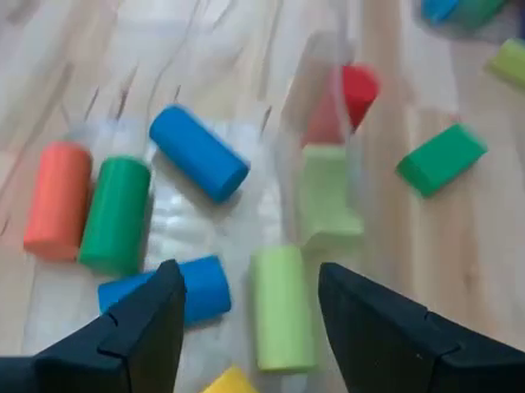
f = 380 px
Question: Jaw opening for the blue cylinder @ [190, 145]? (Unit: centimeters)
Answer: 2.8 cm

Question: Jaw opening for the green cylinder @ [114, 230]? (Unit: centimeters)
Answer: 2.9 cm

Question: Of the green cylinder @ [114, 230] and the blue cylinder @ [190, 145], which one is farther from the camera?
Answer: the blue cylinder

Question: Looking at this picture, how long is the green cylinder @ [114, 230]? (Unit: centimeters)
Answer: 6.6 cm

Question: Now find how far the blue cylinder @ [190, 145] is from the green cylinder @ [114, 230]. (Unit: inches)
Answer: 2.7 in

